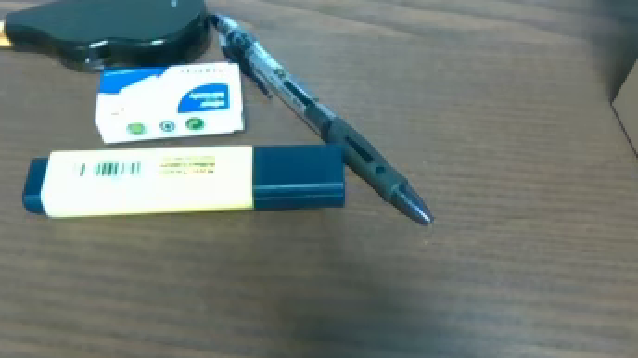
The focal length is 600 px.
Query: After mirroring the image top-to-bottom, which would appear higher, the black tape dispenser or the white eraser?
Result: the white eraser
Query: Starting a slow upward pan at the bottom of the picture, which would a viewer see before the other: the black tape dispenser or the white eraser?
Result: the white eraser
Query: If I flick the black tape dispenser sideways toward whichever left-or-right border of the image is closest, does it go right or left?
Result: left
